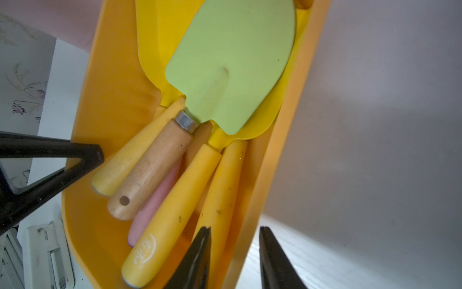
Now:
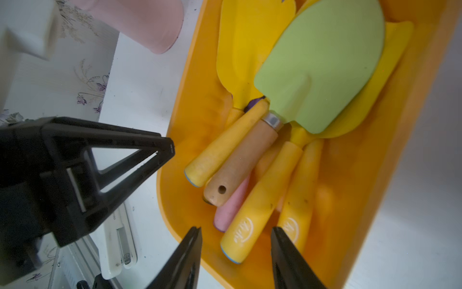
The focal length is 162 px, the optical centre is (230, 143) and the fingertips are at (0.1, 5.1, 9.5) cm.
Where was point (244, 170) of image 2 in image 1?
[151, 177]
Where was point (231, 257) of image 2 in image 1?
[129, 281]
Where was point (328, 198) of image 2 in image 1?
[250, 204]
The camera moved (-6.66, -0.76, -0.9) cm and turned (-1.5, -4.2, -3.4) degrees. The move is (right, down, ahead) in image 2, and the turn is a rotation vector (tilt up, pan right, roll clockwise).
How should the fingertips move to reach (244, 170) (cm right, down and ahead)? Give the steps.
In image 1: (151, 177)
Lens distortion: small
Corrected for the turn = (151, 177) rotated by (1.5, 4.2, 3.4) degrees = (164, 167)
Disparity in x = 164 − 244 = -80 px
Pixels from centre = 164 − 230 = -66 px
Depth = (focal length × move right − pixels from centre × move ahead) ÷ disparity = (162 × (-6.66) − (-66) × (-0.9)) ÷ (-80) = (-1078.92 − 59.4) ÷ (-80) = -1138.32 ÷ (-80) = 14.2 cm
Right of the camera ≈ 1.2 cm
Down from the camera ≈ 2.2 cm
Offset = (right, down, depth) − fingertips = (1.2, 2.2, 14.2) − (0.1, 5.1, 9.5) = (1.1, -2.9, 4.7) cm
If I closed now, would that point be between the fingertips? no
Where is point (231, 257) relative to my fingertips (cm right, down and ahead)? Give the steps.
In image 1: (129, 281)
Lens distortion: small
Corrected for the turn = (129, 281) rotated by (1.5, 4.2, 3.4) degrees = (139, 263)
Disparity in x = 139 − 231 = -92 px
Pixels from centre = 139 − 230 = -91 px
Depth = (focal length × move right − pixels from centre × move ahead) ÷ disparity = (162 × (-6.66) − (-91) × (-0.9)) ÷ (-92) = (-1078.92 − 81.9) ÷ (-92) = -1160.82 ÷ (-92) = 12.6 cm
Right of the camera ≈ 0.1 cm
Down from the camera ≈ 8.3 cm
Offset = (right, down, depth) − fingertips = (0.1, 8.3, 12.6) − (0.1, 5.1, 9.5) = (0.0, 3.2, 3.1) cm
If I closed now, would that point be between the fingertips? no
